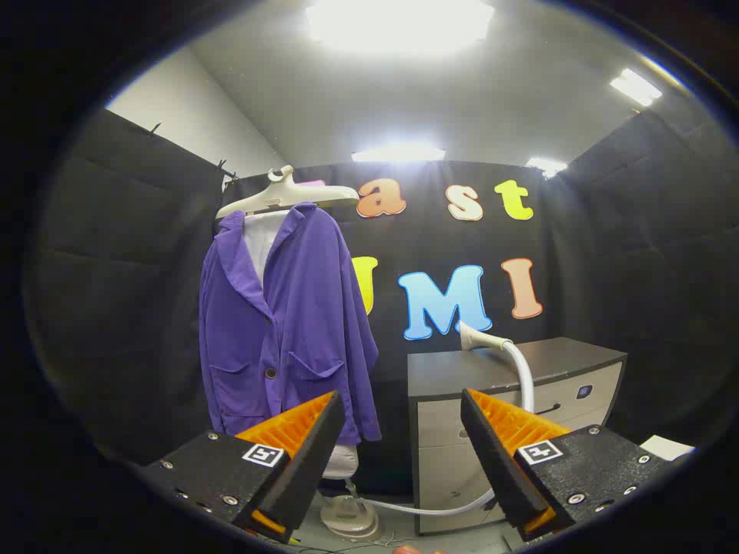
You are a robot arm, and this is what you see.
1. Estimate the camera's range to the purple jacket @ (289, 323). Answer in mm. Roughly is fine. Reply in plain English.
Around 437mm.
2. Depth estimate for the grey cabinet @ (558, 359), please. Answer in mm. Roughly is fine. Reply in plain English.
About 422mm.
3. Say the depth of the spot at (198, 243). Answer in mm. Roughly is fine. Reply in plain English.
That's 1062mm.
